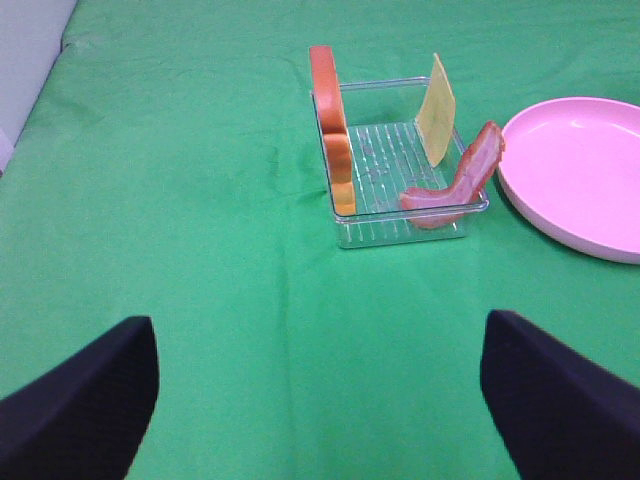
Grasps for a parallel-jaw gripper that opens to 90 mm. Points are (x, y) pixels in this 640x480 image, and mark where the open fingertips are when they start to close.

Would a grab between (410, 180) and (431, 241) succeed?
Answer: Yes

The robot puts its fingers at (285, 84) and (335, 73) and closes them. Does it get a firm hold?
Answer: No

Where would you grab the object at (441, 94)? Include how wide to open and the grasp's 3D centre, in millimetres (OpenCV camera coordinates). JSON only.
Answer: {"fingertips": [[303, 123], [354, 115]], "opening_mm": 44, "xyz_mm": [9, -83, 417]}

